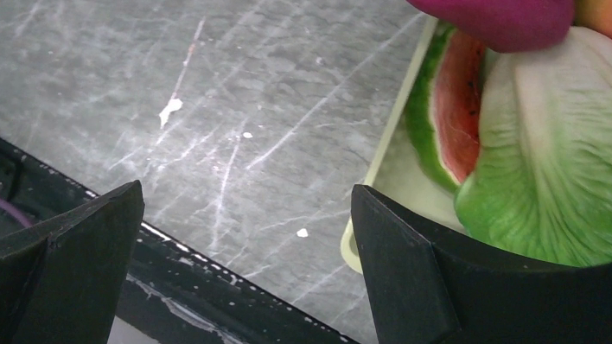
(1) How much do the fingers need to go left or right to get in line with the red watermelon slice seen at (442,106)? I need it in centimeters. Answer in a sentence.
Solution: The side offset from the fingertips to the red watermelon slice seen at (442,106) works out to 13.8 cm to the right.
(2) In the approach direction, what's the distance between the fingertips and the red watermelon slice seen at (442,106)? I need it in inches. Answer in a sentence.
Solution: Along the tool axis, the red watermelon slice seen at (442,106) sits beyond the tool tip by 4.6 in.
